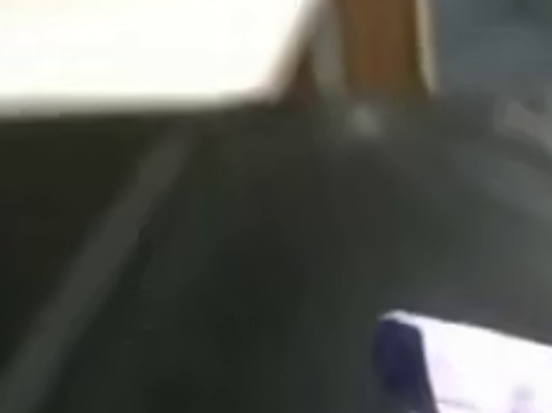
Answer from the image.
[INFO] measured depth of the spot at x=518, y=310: 39 cm
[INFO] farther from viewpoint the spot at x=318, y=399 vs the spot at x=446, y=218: the spot at x=446, y=218
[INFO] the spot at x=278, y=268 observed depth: 45 cm
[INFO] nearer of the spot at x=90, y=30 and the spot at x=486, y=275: the spot at x=486, y=275
